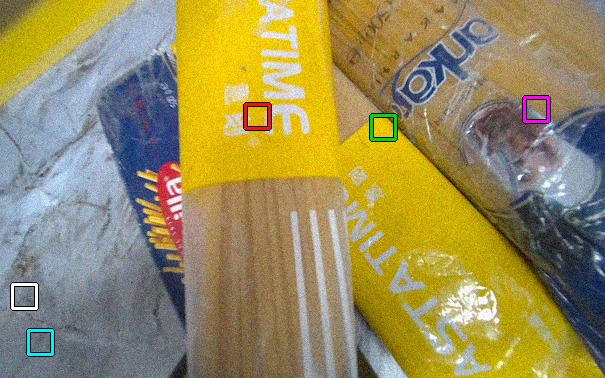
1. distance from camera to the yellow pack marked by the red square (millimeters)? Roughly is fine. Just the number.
87
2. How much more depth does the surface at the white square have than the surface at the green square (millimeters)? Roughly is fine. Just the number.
31
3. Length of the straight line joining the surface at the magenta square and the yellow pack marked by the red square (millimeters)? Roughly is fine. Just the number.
128
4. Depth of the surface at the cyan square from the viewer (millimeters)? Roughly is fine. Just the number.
178
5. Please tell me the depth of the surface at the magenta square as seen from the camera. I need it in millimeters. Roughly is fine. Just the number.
126
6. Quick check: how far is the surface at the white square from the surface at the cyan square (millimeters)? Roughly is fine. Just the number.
41
